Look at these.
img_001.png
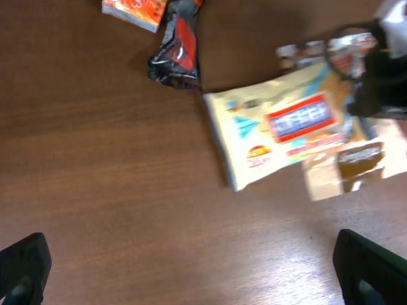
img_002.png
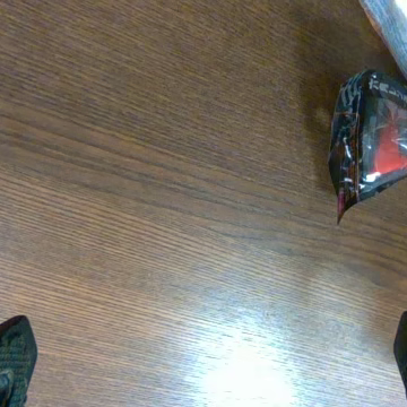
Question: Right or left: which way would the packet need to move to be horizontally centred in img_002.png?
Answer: left

